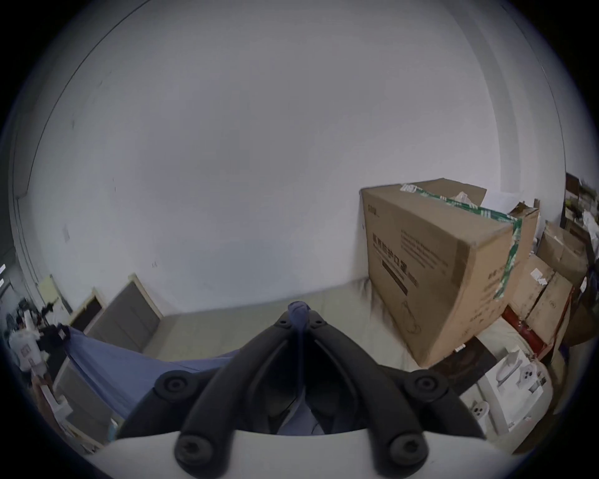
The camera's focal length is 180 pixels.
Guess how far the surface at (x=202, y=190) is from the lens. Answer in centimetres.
72.4 cm, roughly.
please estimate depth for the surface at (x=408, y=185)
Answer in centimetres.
That's 71.2 cm.
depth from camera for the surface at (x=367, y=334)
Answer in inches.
Roughly 24.7 in.
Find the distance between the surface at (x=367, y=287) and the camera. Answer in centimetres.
About 88.0 cm.
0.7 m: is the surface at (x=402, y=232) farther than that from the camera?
No.
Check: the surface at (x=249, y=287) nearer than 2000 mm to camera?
Yes.
